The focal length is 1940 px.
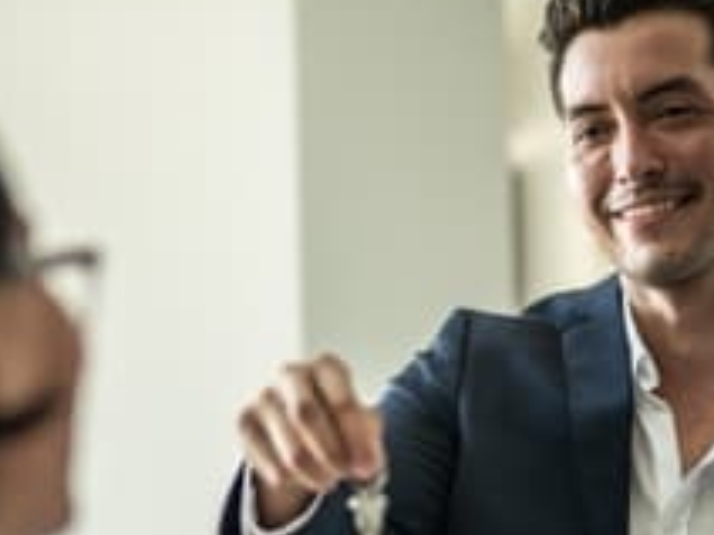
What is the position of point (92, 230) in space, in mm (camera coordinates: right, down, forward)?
(-452, -64, 3311)

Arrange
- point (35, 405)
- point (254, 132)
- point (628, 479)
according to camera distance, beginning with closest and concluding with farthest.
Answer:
1. point (35, 405)
2. point (628, 479)
3. point (254, 132)

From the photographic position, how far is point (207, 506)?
3217 mm

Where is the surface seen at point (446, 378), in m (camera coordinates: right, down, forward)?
(0.08, 0.10, 1.74)

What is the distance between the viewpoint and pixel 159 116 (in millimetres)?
3279

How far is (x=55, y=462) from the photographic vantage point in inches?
29.0

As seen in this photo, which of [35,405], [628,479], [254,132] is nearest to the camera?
[35,405]

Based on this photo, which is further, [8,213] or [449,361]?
[449,361]

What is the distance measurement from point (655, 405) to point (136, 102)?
1.74 meters

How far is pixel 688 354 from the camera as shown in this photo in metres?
1.76

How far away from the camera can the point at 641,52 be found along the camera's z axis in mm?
1767

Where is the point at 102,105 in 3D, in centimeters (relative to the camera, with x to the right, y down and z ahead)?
(-43, -28, 332)

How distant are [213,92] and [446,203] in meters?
0.54

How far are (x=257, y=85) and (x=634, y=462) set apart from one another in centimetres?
164

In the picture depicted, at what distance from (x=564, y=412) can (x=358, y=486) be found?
278 mm

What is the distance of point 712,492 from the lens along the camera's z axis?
1663 millimetres

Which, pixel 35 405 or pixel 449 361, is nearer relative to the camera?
pixel 35 405

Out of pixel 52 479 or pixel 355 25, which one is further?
pixel 355 25

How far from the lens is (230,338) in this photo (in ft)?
10.6

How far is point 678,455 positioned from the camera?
1.69 m

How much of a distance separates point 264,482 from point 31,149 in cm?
197

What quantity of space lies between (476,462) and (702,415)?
207 millimetres

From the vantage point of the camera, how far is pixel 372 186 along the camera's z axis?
132 inches
